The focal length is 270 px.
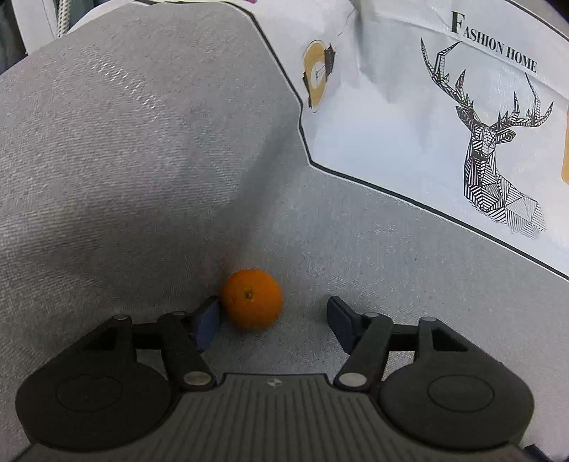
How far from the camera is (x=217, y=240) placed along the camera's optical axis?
5.64 inches

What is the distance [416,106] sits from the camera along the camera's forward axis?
241 millimetres

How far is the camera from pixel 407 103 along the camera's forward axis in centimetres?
24.6

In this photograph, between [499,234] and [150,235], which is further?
[499,234]

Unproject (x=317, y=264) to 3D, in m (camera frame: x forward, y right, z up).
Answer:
(0.184, 0.028, -0.019)

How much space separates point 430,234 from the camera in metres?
0.190

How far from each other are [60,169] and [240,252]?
0.125 meters

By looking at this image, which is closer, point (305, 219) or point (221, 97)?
point (221, 97)

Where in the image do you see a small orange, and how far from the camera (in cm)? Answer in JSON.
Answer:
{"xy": [253, 299], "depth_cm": 14.5}

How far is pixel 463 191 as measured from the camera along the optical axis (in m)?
0.208

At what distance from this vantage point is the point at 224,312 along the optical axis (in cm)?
16.7

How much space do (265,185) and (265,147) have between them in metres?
0.028

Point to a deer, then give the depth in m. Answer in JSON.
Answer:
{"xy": [491, 149], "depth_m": 0.208}

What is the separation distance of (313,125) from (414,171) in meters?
0.105

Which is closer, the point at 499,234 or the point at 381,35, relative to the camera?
the point at 499,234

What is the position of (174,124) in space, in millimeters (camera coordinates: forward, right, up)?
(100, -44, 48)

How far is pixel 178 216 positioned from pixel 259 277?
0.208 ft

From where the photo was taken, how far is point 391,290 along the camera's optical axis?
0.555 ft

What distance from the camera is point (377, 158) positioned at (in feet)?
0.755
